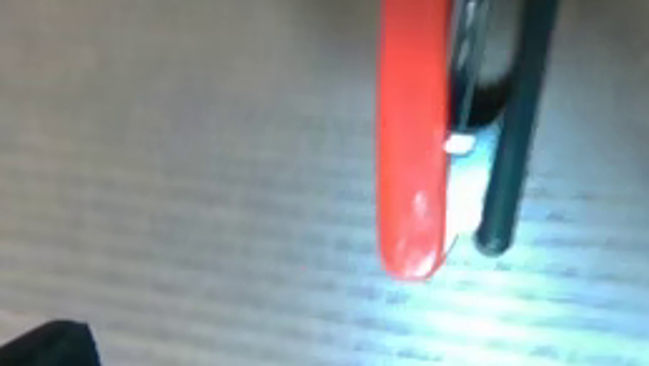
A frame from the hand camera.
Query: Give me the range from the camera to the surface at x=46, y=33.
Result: It's about 21.4 cm away.
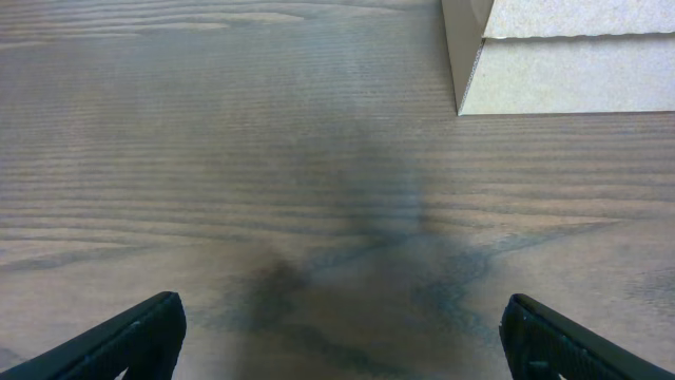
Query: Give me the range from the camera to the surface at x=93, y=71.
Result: It's about 26.3 cm away.
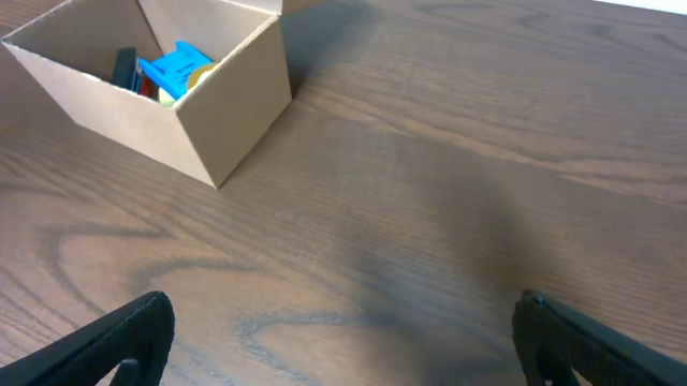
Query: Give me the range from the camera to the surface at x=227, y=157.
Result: It's about 31.5 cm away.
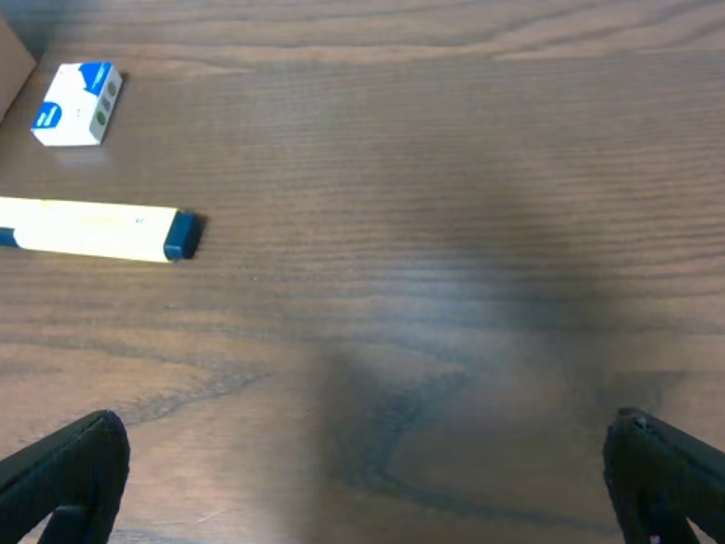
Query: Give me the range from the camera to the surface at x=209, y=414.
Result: It's about 18.9 cm away.
